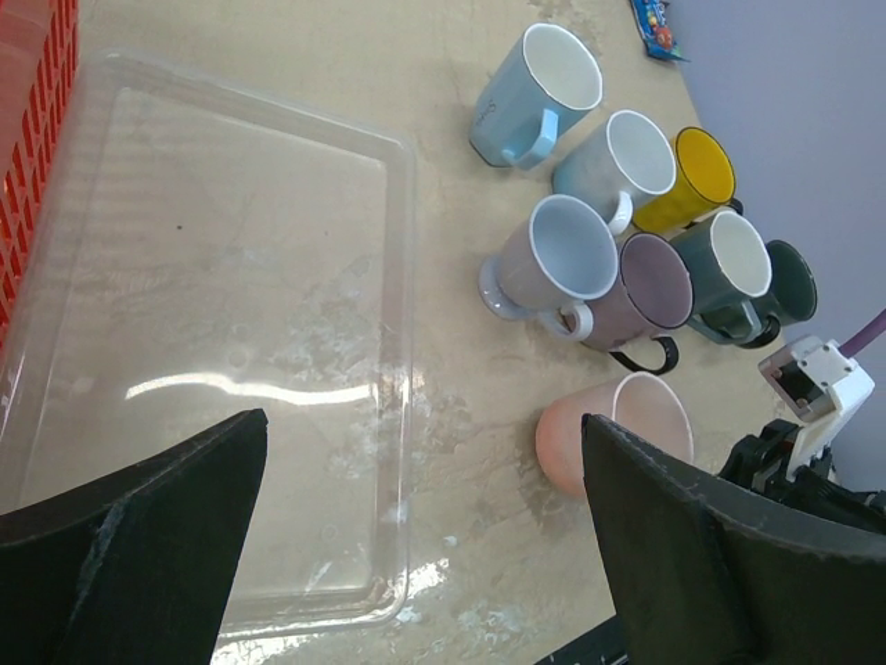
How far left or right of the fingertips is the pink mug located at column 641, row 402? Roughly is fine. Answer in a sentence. The TCP must translate sideways to align with the pink mug located at column 641, row 402, by 0.16 metres right.
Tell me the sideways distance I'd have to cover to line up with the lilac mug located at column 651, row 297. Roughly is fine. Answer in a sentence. Taken left-right from the claw, the lilac mug located at column 651, row 297 is located 0.20 metres right.
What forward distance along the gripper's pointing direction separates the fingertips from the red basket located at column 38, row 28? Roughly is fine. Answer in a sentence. The gripper's remaining advance to be level with the red basket located at column 38, row 28 is 0.20 metres.
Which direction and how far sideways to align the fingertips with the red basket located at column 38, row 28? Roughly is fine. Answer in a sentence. The side-to-side move that centers the gripper on the red basket located at column 38, row 28 is 0.19 metres left.
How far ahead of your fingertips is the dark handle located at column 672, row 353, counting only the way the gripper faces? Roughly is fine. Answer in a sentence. For the fingertips to be even with the dark handle located at column 672, row 353, the arm must advance 0.21 metres.
